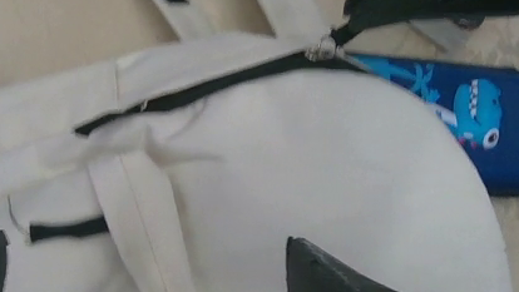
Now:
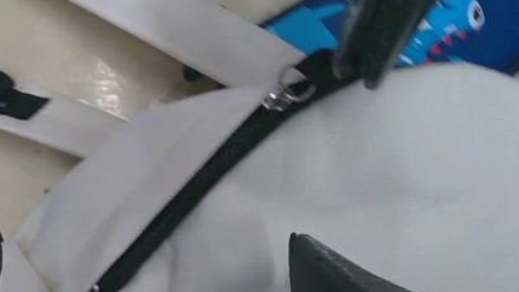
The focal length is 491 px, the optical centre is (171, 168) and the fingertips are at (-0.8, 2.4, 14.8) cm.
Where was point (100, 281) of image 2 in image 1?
[150, 101]
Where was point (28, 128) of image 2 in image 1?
[165, 6]
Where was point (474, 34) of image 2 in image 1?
[481, 149]
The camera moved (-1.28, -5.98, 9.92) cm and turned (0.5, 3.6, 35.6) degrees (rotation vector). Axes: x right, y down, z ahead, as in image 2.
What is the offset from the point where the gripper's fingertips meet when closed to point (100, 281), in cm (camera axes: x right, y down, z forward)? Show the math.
In image 1: (150, 101)
Lens distortion: small
Corrected for the turn = (150, 101) rotated by (-0.5, -3.6, -35.6) degrees = (87, 139)
Parallax in y = 139 − 281 = -142 px
Pixels from centre = 139 − 168 = -29 px
Depth = (focal length × move down − pixels from centre × move ahead) / parallax = (491 × (-5.98) − (-29) × 9.92) / (-142) = (-2936.18 − (-287.68)) / (-142) = -2648.5 / (-142) = 18.7 cm
Right of the camera = (x − centre x) × depth / focal length = (100 − 171) × 18.7 / 491 = -2.7 cm
Down from the camera = (y − centre y) × depth / focal length = (281 − 168) × 18.7 / 491 = 4.3 cm
From the fingertips = (right, down, depth) − fingertips = (-2.7, 4.3, 18.7) − (-0.8, 2.4, 14.8) = (-1.9, 1.9, 3.9) cm
Between the fingers? no
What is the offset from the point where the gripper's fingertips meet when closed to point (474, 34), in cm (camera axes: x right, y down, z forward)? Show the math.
In image 1: (481, 149)
Lens distortion: small
Corrected for the turn = (481, 149) rotated by (-0.5, -3.6, -35.6) degrees = (376, -8)
Parallax in x = 376 − 474 = -98 px
Pixels from centre = 376 − 171 = 205 px
Depth = (focal length × move right − pixels from centre × move ahead) / parallax = (491 × (-1.28) − 205 × 9.92) / (-98) = (-628.48 − 2033.6) / (-98) = -2662.08 / (-98) = 27.2 cm
Right of the camera ≈ 17.1 cm
Down from the camera ≈ -7.5 cm
From the fingertips = (right, down, depth) − fingertips = (17.1, -7.5, 27.2) − (-0.8, 2.4, 14.8) = (17.9, -9.9, 12.4) cm
Between the fingers? no
